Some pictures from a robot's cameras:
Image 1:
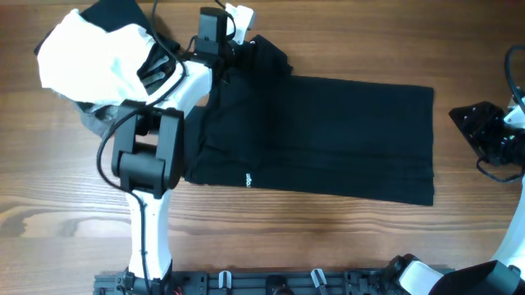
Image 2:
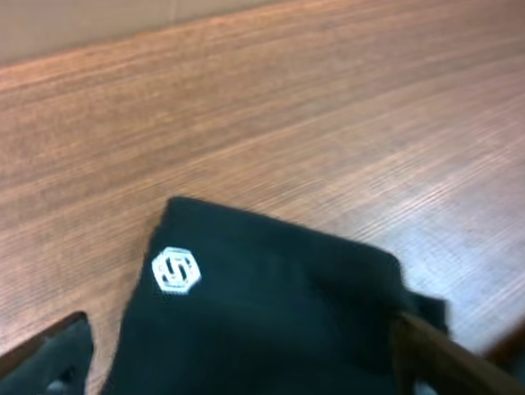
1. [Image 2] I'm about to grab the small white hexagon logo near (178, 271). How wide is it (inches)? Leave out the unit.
0.7
